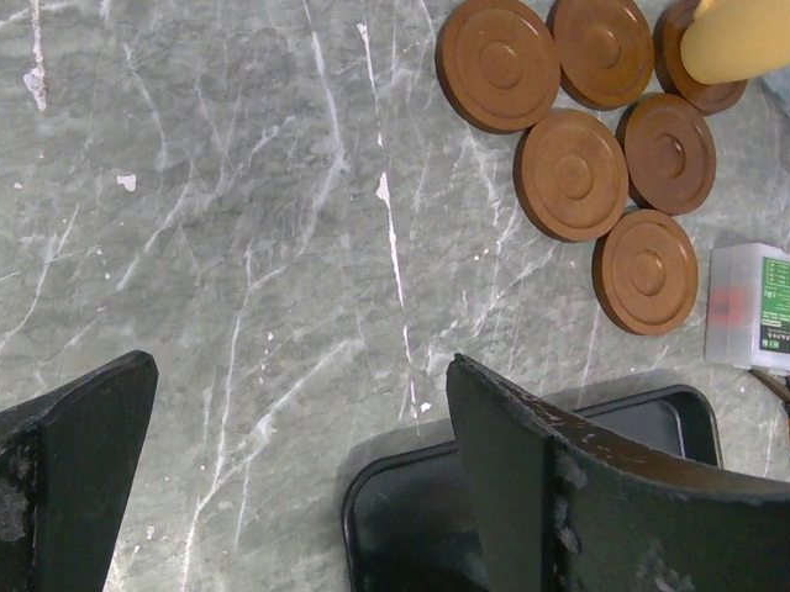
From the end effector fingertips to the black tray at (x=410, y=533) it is 290mm.
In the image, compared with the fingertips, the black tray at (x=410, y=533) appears lower.
